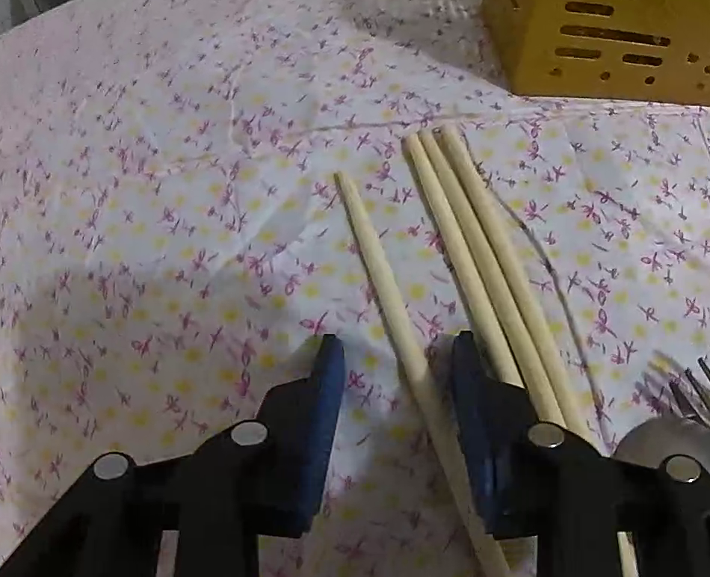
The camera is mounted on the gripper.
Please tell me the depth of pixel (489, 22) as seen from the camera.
0.182 m or so.
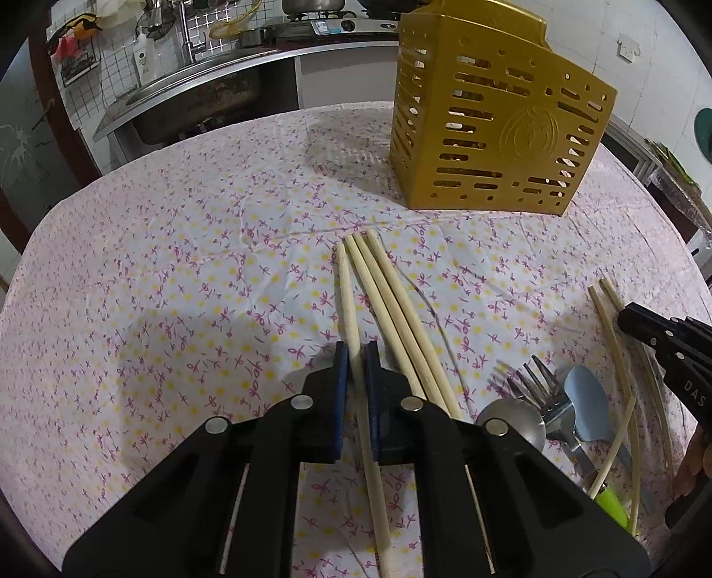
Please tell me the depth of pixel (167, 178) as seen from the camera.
0.206 m or so.
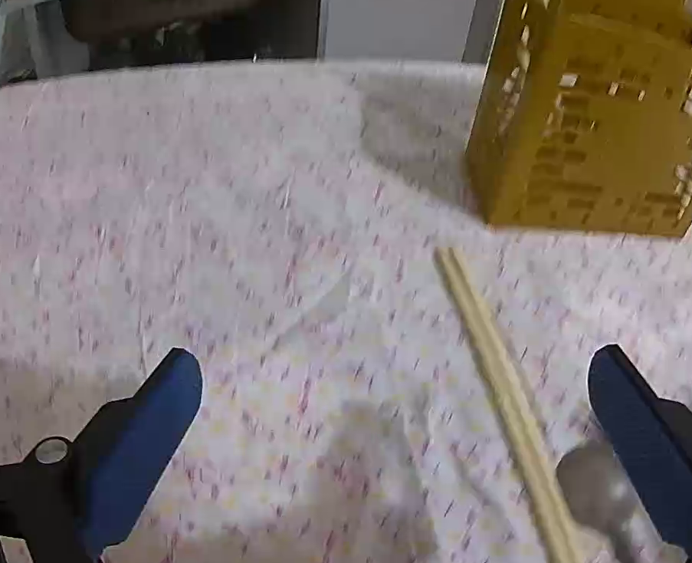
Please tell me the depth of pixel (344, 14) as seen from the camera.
0.939 m or so.
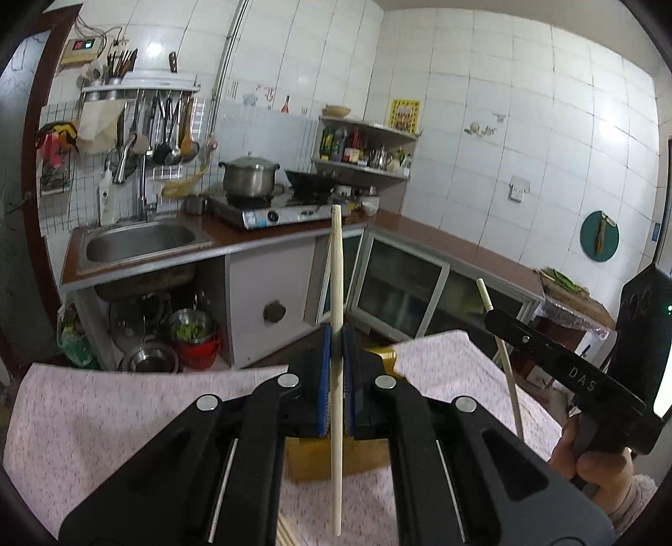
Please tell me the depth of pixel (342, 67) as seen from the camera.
1.564 m or so.
